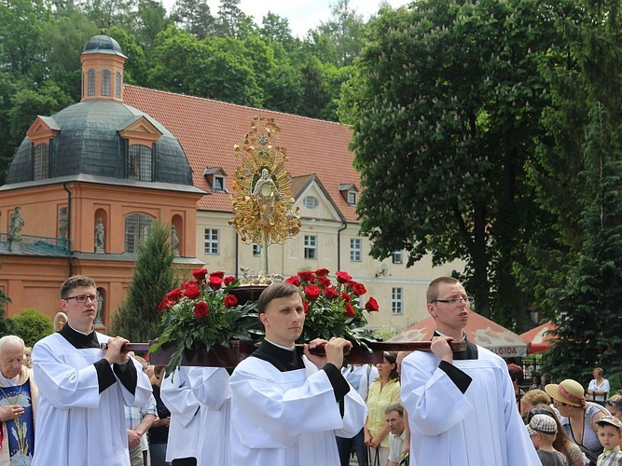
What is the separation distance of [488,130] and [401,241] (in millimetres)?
4791

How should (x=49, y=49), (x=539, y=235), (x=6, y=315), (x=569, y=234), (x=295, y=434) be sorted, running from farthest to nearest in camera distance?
(x=49, y=49)
(x=6, y=315)
(x=539, y=235)
(x=569, y=234)
(x=295, y=434)

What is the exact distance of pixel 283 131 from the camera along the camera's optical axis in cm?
6018

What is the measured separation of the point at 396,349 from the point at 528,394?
4.07 metres

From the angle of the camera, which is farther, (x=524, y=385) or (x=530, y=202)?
(x=530, y=202)

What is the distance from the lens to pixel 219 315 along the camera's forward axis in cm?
785

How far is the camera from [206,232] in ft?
173

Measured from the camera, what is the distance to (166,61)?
2769 inches

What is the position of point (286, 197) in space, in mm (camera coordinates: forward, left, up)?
(11833, 272, 403)

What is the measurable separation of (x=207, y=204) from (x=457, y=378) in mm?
46767

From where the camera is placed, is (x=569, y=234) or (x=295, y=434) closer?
(x=295, y=434)

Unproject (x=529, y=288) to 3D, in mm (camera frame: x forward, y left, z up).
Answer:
(27518, -5715, -1453)

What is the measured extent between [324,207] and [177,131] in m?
8.79

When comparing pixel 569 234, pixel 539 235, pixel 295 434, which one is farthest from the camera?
pixel 539 235

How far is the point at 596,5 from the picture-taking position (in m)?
27.2

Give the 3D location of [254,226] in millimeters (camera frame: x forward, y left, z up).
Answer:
(11885, 641, 68)

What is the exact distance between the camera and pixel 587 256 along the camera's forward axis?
60.5ft

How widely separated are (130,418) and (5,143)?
54.1 meters

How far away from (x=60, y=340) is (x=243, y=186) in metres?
4.01

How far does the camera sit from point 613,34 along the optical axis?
26569 millimetres

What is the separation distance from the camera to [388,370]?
535 inches

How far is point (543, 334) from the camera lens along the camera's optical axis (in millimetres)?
21344

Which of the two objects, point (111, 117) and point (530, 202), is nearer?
point (530, 202)
